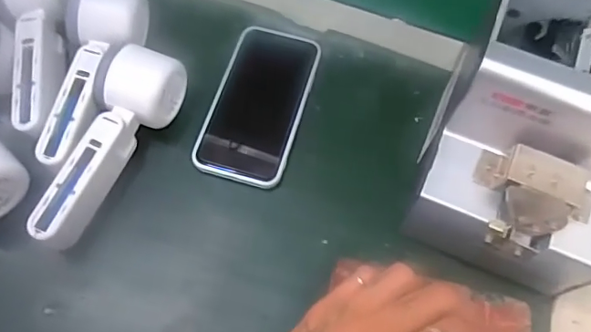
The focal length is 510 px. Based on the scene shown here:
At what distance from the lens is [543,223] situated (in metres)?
0.311

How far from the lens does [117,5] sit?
1.369 feet

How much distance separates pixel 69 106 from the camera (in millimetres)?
377

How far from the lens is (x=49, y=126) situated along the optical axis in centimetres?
37.2

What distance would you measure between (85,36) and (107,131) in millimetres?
94

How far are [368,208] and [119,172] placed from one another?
0.194 metres

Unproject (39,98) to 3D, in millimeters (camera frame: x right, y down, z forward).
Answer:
(-191, -50, 382)

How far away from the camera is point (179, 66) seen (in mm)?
402

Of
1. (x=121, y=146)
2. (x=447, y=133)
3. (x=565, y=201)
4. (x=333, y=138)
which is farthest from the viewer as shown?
(x=333, y=138)

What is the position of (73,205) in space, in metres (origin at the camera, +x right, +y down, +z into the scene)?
(-0.153, 0.027, 0.352)

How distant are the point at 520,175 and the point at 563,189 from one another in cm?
2.5

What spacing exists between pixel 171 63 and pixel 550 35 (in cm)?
27.9

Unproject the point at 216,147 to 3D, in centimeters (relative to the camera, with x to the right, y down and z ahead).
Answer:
(-6.3, -1.5, 40.8)

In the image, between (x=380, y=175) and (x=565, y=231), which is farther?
(x=380, y=175)

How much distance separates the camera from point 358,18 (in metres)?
0.496

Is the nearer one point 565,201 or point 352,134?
point 565,201

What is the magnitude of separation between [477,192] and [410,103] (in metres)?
0.133

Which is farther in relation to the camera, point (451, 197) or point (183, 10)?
point (183, 10)

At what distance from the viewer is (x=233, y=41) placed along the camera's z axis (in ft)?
1.452

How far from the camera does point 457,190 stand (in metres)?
0.327

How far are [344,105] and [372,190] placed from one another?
0.077 metres

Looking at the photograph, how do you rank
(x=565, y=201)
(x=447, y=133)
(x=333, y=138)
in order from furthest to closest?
1. (x=333, y=138)
2. (x=447, y=133)
3. (x=565, y=201)

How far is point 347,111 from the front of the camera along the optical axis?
1.419 ft
